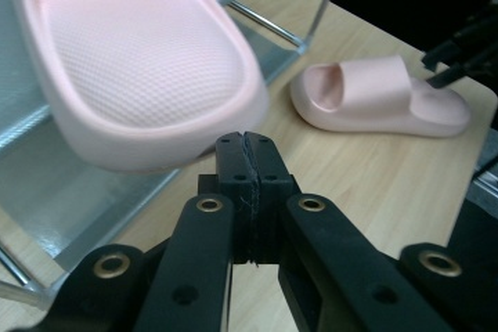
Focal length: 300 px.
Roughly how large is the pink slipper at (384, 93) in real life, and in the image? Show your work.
Physical span ≈ 24.6 cm
Edge pixels: (290, 89), (462, 98)
Apparent span = √((462 - 290)² + (98 - 89)²) = 172 px
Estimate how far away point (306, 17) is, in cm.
52.7
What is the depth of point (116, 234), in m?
0.301
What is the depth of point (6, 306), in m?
0.259
